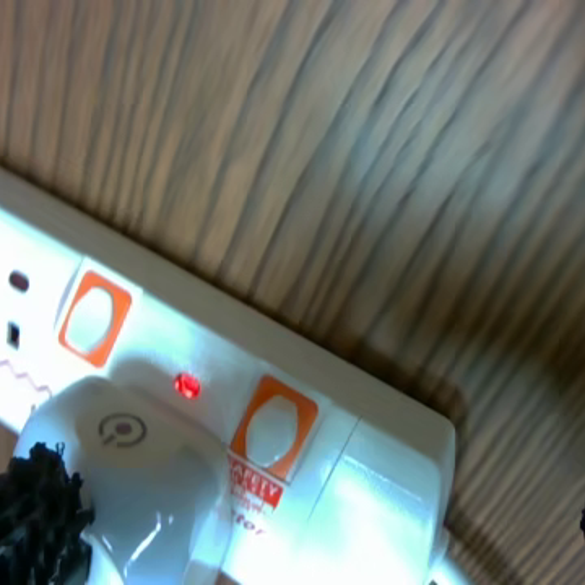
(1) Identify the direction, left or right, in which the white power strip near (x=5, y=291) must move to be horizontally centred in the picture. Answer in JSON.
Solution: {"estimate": "right"}
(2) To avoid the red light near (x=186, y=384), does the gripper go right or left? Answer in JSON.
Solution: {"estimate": "right"}
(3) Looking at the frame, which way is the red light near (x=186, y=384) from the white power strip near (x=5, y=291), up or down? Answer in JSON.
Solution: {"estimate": "down"}
